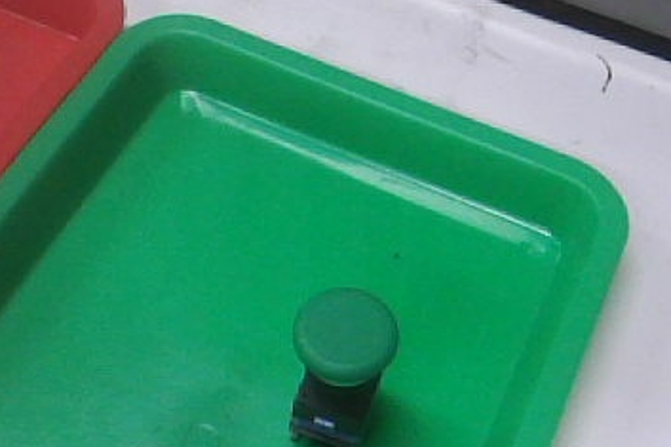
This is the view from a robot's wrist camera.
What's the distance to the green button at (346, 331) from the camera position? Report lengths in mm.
331 millimeters.
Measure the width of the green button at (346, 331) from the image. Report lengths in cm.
4 centimeters.
